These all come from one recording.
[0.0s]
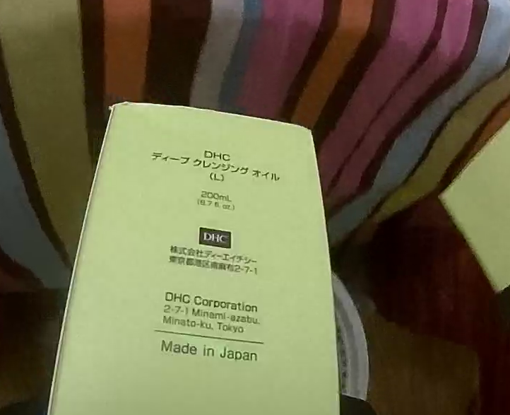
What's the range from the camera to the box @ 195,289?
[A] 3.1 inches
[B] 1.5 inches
A
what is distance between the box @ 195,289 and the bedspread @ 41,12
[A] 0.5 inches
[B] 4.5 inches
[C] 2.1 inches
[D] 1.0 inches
B
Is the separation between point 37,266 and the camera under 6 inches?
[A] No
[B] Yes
A
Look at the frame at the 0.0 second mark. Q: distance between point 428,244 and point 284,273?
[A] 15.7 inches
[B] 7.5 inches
A
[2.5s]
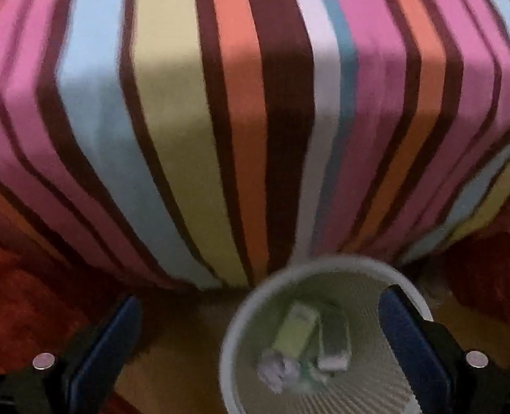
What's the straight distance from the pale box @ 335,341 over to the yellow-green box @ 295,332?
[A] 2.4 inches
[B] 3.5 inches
A
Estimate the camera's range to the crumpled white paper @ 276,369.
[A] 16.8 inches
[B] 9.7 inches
A
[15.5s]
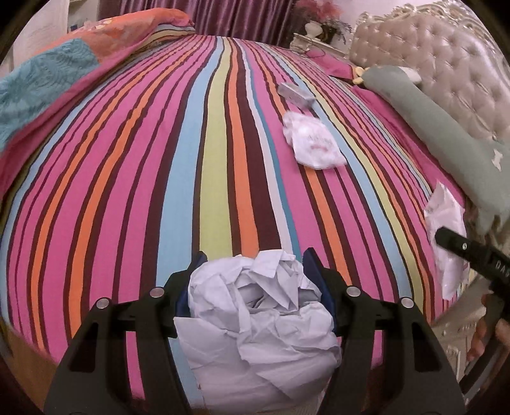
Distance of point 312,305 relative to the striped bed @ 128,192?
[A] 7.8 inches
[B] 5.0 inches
A
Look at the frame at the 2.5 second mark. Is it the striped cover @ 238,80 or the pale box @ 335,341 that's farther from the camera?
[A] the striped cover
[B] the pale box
B
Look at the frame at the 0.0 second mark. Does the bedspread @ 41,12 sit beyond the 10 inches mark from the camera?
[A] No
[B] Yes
A
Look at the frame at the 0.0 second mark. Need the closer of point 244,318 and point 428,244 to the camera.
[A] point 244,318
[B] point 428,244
A
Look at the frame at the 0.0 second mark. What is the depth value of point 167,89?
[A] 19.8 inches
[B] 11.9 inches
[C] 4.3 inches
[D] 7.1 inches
D
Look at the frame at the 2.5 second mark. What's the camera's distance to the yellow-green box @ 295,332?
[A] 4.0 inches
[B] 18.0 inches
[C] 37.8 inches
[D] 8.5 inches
B
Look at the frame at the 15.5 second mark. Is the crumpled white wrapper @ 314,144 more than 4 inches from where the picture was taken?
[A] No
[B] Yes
B
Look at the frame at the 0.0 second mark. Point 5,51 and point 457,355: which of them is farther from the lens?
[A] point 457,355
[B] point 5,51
A
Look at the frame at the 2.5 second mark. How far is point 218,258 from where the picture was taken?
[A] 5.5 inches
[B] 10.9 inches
B
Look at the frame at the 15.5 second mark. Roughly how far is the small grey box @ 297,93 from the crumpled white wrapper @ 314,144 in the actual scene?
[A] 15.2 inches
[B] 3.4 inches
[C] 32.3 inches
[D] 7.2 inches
D
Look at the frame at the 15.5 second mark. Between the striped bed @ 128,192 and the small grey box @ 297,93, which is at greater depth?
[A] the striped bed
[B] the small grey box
B
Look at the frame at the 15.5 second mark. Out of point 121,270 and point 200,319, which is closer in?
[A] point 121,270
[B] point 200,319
B
